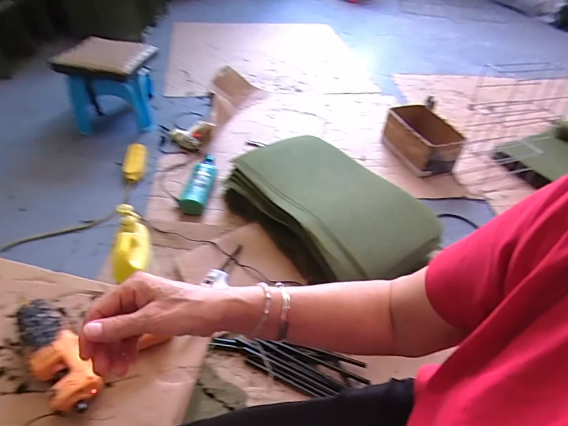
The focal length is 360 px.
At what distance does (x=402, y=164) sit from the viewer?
1.38m

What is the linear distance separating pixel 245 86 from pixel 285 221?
0.93m

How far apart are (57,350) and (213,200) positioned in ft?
2.52

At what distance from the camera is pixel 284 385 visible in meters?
0.78

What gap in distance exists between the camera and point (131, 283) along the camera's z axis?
326 mm

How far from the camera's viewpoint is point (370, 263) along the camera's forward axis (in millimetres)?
860

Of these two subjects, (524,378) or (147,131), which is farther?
(147,131)

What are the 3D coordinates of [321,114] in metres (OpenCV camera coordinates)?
(0.167, -0.439, 1.600)

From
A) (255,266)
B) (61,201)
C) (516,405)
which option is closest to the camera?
(516,405)

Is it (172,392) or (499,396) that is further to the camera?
(172,392)

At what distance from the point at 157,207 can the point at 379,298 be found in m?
0.91

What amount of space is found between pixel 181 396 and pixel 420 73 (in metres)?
2.12

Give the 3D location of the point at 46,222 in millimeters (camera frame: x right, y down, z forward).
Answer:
(-741, 29, 1124)

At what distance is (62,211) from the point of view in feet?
3.79

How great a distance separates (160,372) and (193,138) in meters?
1.06

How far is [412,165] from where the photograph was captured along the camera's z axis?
1.37 m

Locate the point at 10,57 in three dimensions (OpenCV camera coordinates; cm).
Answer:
(-126.0, -71.5, 165.8)

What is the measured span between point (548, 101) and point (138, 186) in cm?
135.3

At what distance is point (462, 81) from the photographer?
1942 millimetres

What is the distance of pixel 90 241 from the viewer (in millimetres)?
1023

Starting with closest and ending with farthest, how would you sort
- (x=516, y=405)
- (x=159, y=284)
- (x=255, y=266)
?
(x=516, y=405) < (x=159, y=284) < (x=255, y=266)

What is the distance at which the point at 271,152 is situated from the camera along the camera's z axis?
113.5 centimetres

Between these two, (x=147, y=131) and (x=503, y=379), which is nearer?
(x=503, y=379)
